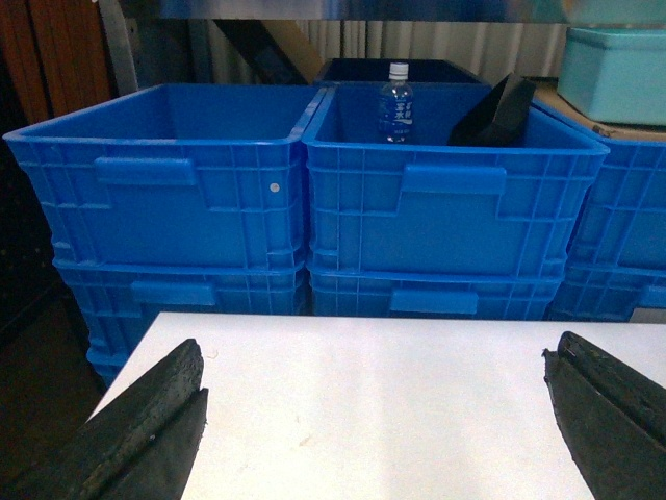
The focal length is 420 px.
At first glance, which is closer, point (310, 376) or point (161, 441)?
point (161, 441)

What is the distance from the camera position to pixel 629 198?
19.00 inches

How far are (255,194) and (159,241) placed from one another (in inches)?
5.23

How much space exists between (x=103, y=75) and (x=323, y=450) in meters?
0.740

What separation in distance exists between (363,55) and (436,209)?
1.654 meters

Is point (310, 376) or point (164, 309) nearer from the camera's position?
point (310, 376)

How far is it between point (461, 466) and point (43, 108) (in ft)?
3.025

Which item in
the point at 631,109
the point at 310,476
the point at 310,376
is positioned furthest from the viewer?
the point at 631,109

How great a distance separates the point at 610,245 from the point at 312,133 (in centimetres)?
38.6

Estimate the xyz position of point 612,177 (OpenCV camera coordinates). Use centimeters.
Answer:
(30.7, -9.3, 47.4)

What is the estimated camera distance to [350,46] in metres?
1.838

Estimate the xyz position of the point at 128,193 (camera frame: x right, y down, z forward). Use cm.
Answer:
(-23.3, -7.3, 45.8)

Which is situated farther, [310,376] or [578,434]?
[310,376]

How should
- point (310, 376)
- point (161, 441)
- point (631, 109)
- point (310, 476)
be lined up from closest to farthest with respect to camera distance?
point (161, 441) < point (310, 476) < point (310, 376) < point (631, 109)

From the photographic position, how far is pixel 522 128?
0.616 m

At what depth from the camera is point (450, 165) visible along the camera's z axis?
0.425 m

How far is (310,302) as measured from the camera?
1.889 ft

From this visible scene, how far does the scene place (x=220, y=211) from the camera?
0.466 meters

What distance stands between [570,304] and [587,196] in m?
0.151

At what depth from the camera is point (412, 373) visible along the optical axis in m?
0.439

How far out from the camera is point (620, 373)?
0.278 feet

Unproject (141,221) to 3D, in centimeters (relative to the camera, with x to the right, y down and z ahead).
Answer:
(-22.8, -4.4, 47.6)

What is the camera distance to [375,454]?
356mm
